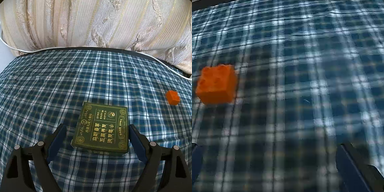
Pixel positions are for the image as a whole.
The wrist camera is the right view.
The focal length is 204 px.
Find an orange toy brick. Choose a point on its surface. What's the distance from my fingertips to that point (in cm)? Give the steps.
Where the fingertips would meet: at (272, 145), depth ~ 12.9 cm
Orange toy brick: at (217, 84), depth ~ 17.5 cm
Forward = object depth - fingertip depth = 17.5 - 12.9 = 4.6 cm
Right of the fingertips ~ -4.8 cm
Down from the fingertips ~ -4.1 cm
Straight-line distance = sqrt(forward**2 + right**2 + down**2) = sqrt(4.6**2 + (-4.8)**2 + (-4.1)**2) = 7.8 cm
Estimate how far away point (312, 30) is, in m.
0.228
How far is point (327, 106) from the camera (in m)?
0.160
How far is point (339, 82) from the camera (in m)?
0.173
